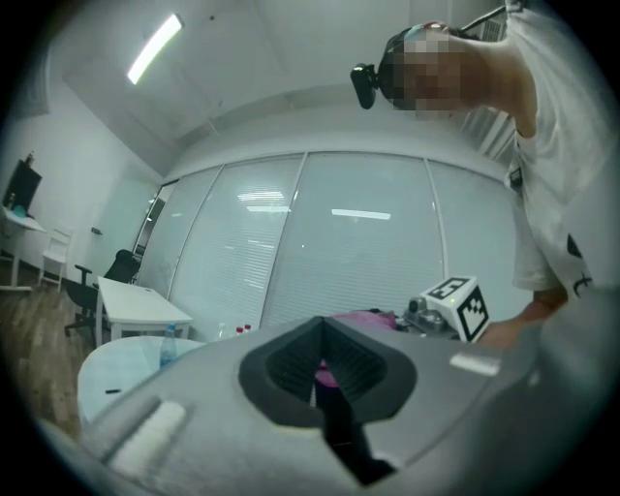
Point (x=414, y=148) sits 109.6 centimetres from the camera.
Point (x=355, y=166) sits 114.9 centimetres from the camera.
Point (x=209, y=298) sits 99.0 centimetres from the camera.
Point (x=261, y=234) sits 109.1 centimetres from the camera.
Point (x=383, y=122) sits 129.2 centimetres from the camera.
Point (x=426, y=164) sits 101.7 centimetres from the camera.
